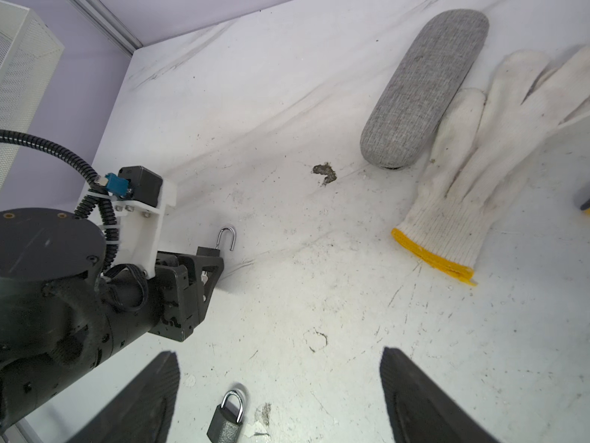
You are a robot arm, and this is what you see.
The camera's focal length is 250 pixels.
Sweeping your gaze down the frame from its upper edge, which would you notice first, the white glove or the padlock? Answer: the white glove
With the camera turned upside down around its lens axis, which side of the white glove would the padlock be on, right or left? Answer: right
Nudging the white glove so it sits further from the image's vertical centre line means moving it which way, right or left? Answer: right
